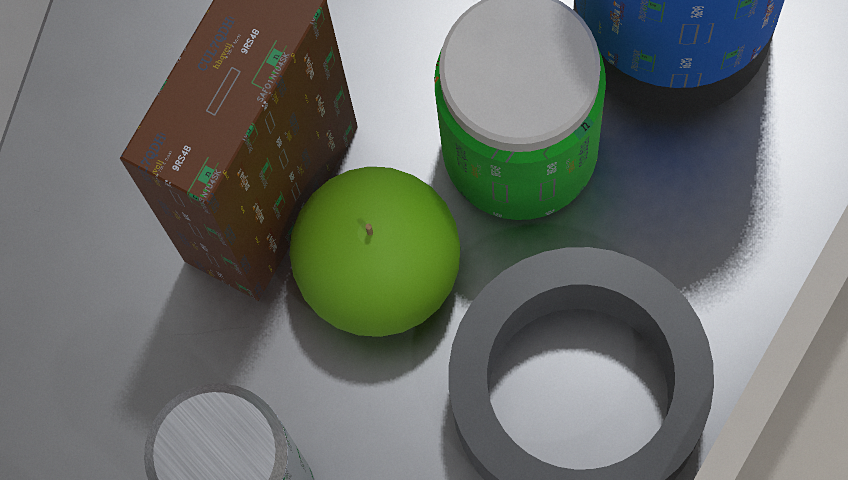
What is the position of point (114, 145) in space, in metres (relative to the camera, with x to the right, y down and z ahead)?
(-0.136, -0.042, 1.017)

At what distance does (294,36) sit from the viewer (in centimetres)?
84.9

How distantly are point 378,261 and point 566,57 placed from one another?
0.376 feet

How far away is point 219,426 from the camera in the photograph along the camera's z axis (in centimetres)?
84.9

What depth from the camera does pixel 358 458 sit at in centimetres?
98.0

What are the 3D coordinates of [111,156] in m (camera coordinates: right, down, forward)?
(-0.137, -0.037, 1.016)

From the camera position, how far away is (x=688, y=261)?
99.4cm

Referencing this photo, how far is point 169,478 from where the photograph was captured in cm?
84.6

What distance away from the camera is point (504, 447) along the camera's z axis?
0.930 m

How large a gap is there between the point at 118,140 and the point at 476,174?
0.569 feet

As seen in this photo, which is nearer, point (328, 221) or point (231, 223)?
point (231, 223)

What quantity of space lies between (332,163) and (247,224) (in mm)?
100

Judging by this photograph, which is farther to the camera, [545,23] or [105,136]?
[105,136]

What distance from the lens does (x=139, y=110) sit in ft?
3.347

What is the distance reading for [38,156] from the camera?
1017 mm

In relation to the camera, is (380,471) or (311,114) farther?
(380,471)

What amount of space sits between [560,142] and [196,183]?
0.153 meters
